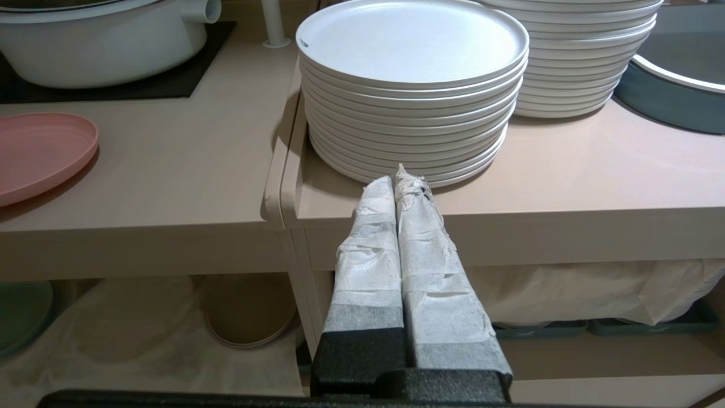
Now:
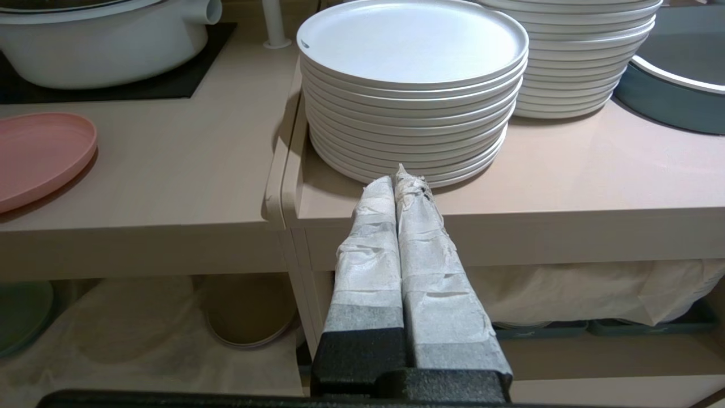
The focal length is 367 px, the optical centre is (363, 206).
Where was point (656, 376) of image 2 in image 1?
[656, 376]
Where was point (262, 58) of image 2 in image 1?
[261, 57]
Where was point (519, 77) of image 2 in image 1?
[519, 76]
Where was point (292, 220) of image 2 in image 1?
[291, 220]
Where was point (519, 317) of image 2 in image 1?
[519, 317]
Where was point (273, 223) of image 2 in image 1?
[272, 223]
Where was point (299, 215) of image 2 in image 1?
[298, 215]
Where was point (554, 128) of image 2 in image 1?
[555, 128]
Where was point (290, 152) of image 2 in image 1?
[289, 151]
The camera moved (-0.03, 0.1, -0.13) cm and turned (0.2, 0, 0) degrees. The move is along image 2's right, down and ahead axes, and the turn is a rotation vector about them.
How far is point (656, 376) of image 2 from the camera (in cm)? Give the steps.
In image 1: (656, 376)
Lens distortion: small
With the camera's turn undone = (656, 376) rotated by (-0.2, 0, 0) degrees = (656, 378)
Disparity in y = 378 - 376 = 2 px, too small to triangulate
Depth ~ 71.1 cm
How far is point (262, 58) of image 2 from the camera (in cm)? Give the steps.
In image 1: (261, 57)
Lens distortion: small
With the camera's turn undone = (261, 57) rotated by (-0.2, 0, 0) degrees = (261, 58)
Disparity in x = 261 - 262 = -1 px, too small to triangulate
Depth ~ 65.0 cm
